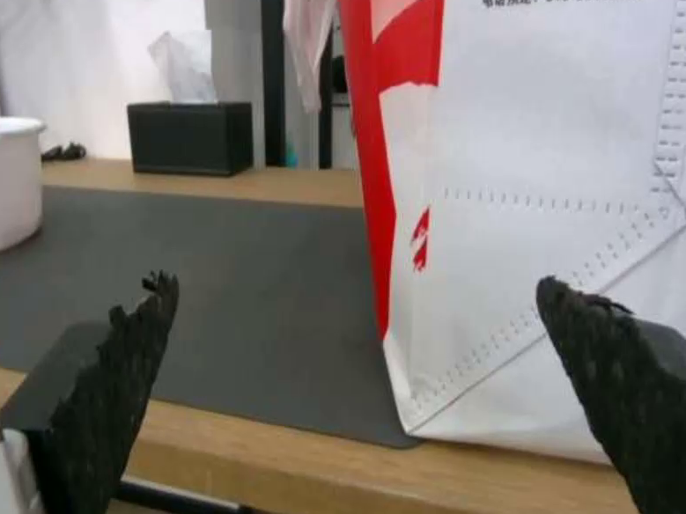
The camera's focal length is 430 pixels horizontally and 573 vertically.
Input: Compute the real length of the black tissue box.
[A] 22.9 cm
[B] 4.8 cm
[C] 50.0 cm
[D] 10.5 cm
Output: [A]
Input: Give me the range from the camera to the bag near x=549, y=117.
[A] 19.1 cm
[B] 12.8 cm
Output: [A]
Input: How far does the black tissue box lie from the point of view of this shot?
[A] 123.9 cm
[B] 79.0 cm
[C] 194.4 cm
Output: [B]
